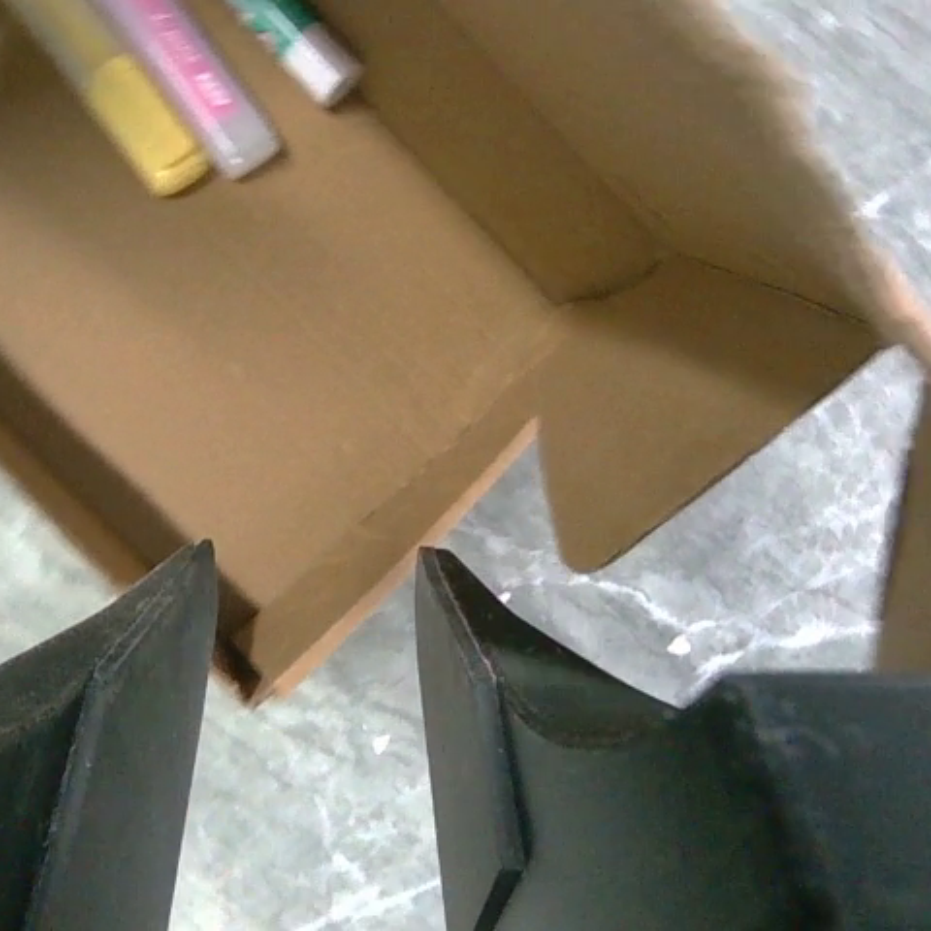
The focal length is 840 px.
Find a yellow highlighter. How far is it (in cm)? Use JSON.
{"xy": [113, 86], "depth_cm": 28.1}
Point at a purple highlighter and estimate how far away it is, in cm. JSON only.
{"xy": [187, 68], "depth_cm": 28.7}
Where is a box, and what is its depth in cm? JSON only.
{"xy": [256, 363], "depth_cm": 29.9}
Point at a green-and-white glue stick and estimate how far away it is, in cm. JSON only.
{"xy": [313, 57], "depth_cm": 29.6}
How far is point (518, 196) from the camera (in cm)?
29.3
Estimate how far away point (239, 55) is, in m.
0.308
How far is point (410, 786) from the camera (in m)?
0.294
